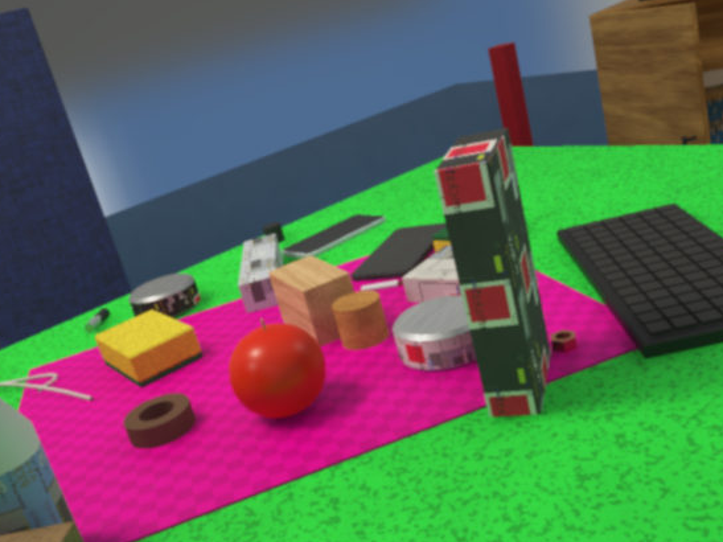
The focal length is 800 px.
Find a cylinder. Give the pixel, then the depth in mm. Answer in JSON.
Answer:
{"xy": [360, 320], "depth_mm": 738}

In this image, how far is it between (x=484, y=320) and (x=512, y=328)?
0.019m

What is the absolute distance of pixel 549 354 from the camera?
0.641 metres

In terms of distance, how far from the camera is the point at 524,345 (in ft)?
1.813

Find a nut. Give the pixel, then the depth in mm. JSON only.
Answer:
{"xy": [563, 341], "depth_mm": 642}

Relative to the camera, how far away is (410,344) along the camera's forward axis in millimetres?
667

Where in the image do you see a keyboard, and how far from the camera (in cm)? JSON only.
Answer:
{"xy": [669, 279], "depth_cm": 69.1}

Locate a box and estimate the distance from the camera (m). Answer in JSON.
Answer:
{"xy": [257, 272], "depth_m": 0.932}

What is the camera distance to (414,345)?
0.664 meters

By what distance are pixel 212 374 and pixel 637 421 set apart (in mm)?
409

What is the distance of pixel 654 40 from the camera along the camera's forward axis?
1853 mm

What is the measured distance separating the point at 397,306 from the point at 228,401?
0.209m

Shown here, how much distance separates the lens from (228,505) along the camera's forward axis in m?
0.561

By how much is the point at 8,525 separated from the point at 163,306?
46.8 cm

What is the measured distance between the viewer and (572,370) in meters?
0.616

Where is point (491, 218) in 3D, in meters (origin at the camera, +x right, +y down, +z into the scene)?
(0.085, -0.034, 0.524)

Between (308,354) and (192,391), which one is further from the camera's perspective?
(192,391)

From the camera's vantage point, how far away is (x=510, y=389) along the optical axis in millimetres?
568

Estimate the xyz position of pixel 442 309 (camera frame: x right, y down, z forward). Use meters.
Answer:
(0.070, 0.034, 0.698)
